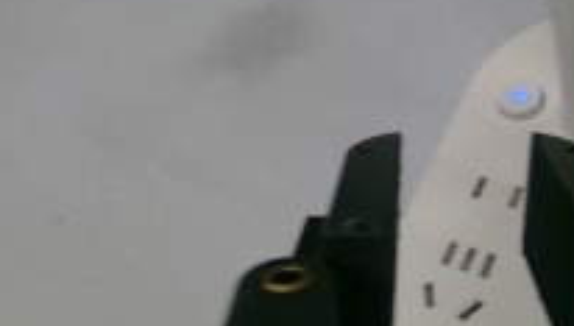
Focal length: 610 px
> Point to the lit blue button, then give the depth in mm.
<522, 98>, 192 millimeters
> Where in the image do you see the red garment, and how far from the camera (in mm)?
I can't tell, because I don't see any red garment.
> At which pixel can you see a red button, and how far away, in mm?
The camera can't see the red button from here.
> Do you think the point at <202, 215> or the point at <241, 68> is closer to the camera?
the point at <202, 215>
